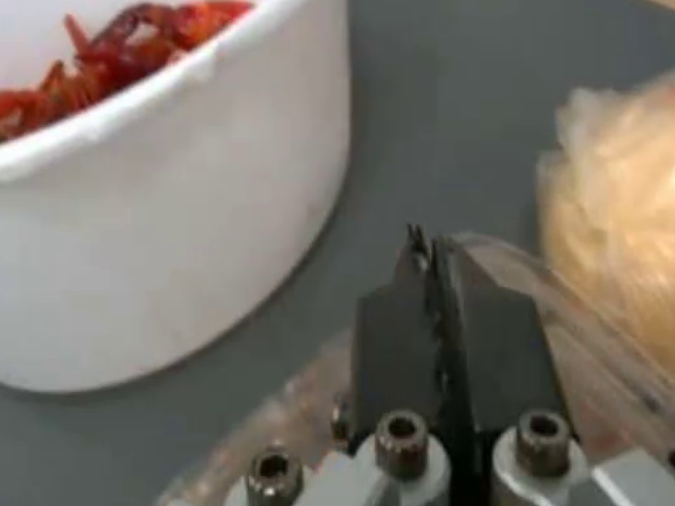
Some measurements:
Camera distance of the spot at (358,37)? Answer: Around 360 millimetres
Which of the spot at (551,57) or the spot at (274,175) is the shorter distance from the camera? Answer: The spot at (274,175)
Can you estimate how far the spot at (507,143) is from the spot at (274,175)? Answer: Around 112 millimetres
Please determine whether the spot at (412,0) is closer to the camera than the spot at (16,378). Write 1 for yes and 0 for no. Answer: 0
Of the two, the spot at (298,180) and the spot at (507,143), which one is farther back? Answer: The spot at (507,143)
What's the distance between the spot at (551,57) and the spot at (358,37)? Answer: Around 107 millimetres
